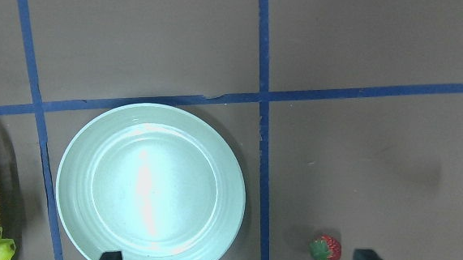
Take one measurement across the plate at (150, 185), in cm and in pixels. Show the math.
True size ≈ 19.8 cm
Opposite edges: (65, 150), (235, 235)
Size in the image = √((235 − 65)² + (235 − 150)²) = 190 px
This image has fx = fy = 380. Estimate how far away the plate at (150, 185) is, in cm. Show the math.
Depth = focal length × true size ÷ size in the image = 380 × 19.8 ÷ 190 = 39.6 cm
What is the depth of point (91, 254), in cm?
41.5
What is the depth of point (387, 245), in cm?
43.2
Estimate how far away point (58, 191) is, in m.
0.40
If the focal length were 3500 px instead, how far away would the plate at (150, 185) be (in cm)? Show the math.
Depth = focal length × true size ÷ size in the image = 3500 × 19.8 ÷ 190 = 364.7 cm
